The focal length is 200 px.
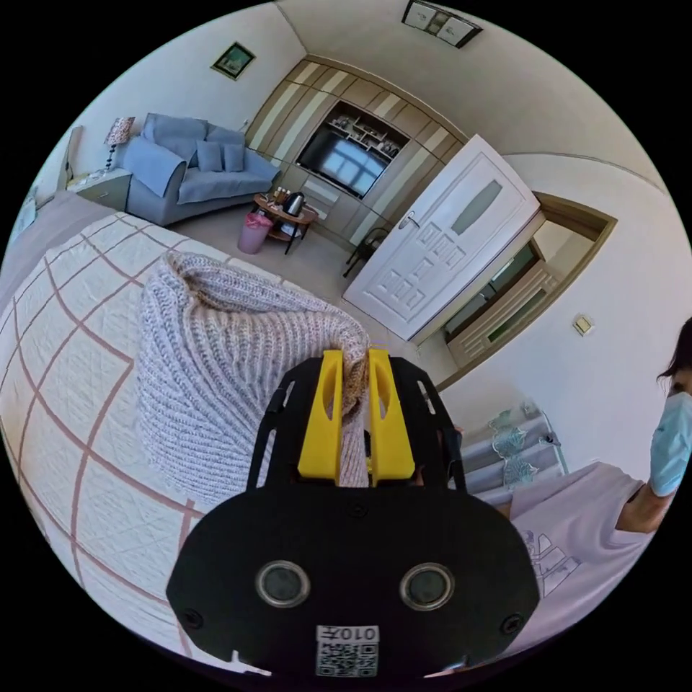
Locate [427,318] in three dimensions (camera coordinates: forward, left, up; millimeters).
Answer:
(2241, -931, 401)

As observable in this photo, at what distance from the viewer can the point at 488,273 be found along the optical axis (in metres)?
1.750

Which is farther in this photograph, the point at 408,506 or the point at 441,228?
the point at 441,228

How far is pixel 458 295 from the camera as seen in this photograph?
1984 millimetres

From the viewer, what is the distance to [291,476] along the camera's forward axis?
0.060 meters

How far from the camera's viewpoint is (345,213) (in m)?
2.976

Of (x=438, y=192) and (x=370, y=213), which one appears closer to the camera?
(x=438, y=192)

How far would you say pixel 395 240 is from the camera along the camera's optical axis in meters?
1.725

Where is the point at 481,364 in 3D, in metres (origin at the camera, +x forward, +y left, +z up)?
(1.250, -0.954, -0.079)

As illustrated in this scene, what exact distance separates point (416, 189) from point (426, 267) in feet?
6.615

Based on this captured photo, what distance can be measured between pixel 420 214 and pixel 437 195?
24.8 centimetres

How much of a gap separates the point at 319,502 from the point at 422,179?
3978 millimetres

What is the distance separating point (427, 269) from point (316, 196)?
2393mm

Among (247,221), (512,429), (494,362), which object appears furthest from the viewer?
(247,221)

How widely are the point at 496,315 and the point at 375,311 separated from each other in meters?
2.110

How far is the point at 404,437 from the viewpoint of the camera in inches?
2.84

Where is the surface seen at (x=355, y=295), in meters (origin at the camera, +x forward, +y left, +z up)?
(2.176, -0.082, 0.640)

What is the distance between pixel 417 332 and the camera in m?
2.415

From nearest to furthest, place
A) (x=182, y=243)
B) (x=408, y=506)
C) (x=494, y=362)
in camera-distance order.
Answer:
1. (x=408, y=506)
2. (x=182, y=243)
3. (x=494, y=362)

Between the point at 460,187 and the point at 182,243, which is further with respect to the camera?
the point at 460,187

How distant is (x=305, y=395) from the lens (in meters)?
0.089

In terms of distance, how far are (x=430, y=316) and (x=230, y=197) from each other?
2770mm

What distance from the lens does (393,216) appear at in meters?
2.964
